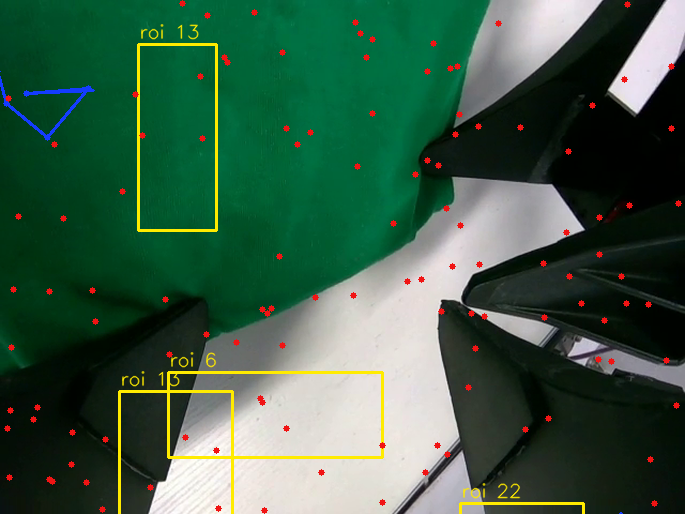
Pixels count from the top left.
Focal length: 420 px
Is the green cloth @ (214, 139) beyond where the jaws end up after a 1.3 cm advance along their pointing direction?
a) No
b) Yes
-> b)
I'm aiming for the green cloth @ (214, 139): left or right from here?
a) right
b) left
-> b)
